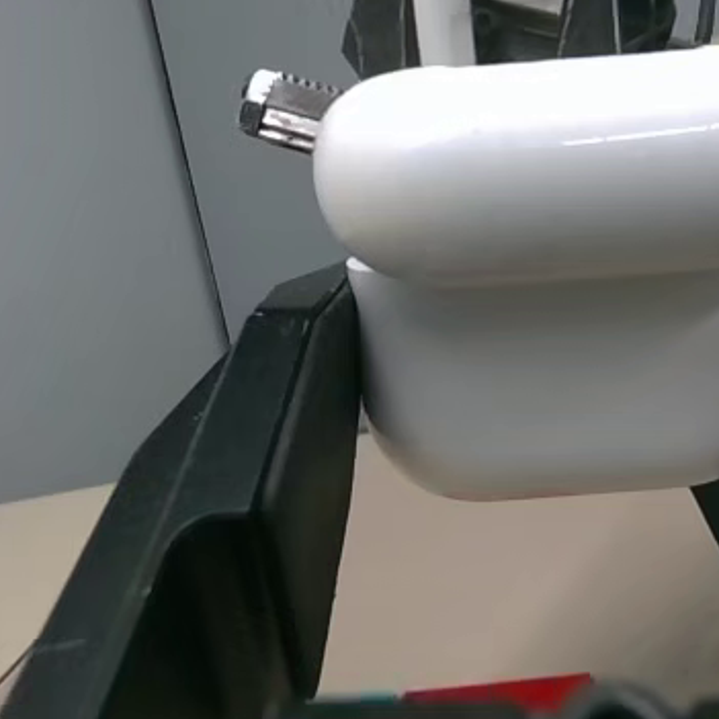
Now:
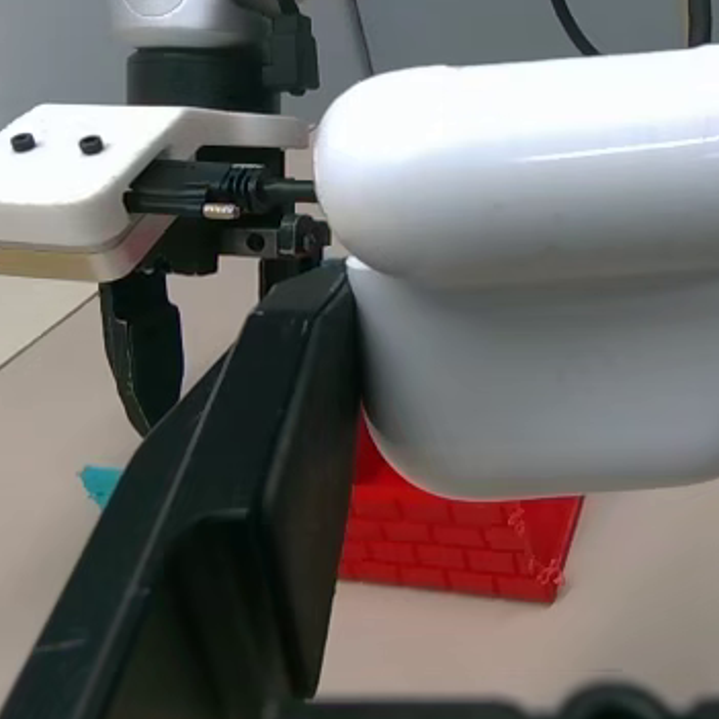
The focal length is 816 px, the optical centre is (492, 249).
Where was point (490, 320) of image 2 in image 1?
moved
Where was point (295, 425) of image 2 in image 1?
on the gripper
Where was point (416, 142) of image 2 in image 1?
moved
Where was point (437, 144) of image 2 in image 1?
moved
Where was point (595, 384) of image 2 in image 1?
moved
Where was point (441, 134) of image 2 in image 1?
moved
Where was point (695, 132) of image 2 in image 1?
moved
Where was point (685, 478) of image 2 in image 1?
on the gripper
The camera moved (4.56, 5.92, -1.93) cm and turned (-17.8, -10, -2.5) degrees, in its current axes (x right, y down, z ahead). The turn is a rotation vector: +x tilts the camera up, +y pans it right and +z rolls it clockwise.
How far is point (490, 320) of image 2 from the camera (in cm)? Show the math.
In image 1: it moved, so can't triangulate
Depth by eye ~ 8.5 cm
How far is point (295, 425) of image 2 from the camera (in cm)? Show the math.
In image 1: it moves with the camera, so can't triangulate
Depth by eye ~ 6.7 cm
